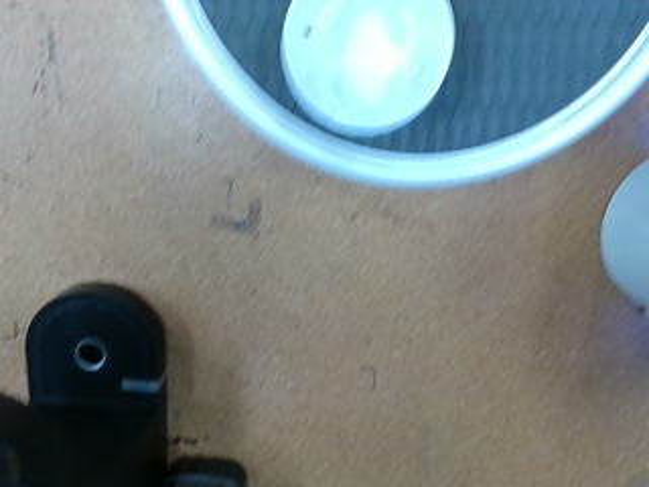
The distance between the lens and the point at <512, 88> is 347 mm.
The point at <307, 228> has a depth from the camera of 554 mm.
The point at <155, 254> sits 564 mm from the camera.
